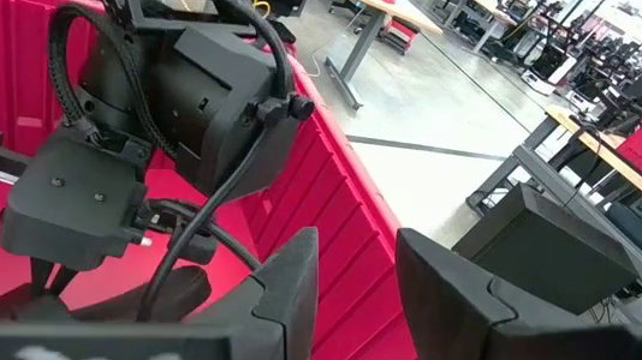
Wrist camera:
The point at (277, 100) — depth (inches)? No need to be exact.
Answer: Its depth is about 8 inches.
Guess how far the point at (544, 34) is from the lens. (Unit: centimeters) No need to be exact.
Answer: Roughly 536 centimeters from the viewpoint.
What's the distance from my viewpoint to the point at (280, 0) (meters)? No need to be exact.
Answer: The depth is 2.56 meters.
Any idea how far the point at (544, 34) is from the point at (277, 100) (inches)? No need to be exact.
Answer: That's roughly 250 inches.
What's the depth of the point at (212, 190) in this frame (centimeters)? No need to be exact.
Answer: 20 centimeters or so.
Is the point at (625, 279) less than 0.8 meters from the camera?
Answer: no
